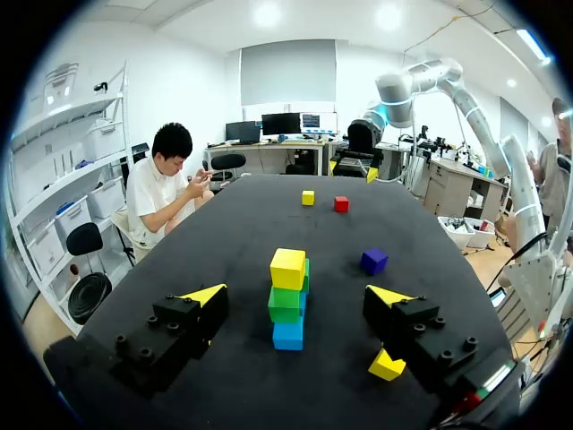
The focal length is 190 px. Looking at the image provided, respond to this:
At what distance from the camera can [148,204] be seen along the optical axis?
75.5 cm

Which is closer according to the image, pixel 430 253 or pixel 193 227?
pixel 430 253

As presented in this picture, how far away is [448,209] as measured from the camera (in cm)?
150.8

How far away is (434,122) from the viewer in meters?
2.158

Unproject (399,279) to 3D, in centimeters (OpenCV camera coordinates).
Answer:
(16.9, 9.9, 26.1)

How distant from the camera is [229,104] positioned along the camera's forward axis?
2.885 metres

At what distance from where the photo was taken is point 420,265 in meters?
0.283

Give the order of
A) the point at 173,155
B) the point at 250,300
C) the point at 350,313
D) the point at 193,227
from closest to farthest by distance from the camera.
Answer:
the point at 350,313
the point at 250,300
the point at 193,227
the point at 173,155

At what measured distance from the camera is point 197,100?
2.102 metres

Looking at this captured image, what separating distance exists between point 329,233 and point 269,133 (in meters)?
2.859

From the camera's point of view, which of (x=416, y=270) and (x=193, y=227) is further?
(x=193, y=227)

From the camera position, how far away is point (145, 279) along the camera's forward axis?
250 millimetres

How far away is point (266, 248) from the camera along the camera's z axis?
13.70 inches

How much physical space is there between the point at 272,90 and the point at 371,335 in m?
3.500

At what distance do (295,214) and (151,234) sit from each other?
0.924m

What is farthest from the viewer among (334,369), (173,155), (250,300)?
(173,155)

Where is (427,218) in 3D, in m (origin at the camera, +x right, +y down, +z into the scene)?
(0.371, -0.003, 0.436)

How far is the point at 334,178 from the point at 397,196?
0.267 metres

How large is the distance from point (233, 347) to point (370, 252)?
9.42 inches

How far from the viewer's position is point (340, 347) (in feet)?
0.577

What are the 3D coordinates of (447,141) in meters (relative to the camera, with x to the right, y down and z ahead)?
(1.933, -0.992, 1.661)

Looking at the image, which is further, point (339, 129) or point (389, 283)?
point (339, 129)

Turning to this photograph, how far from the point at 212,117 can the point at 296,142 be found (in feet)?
5.018
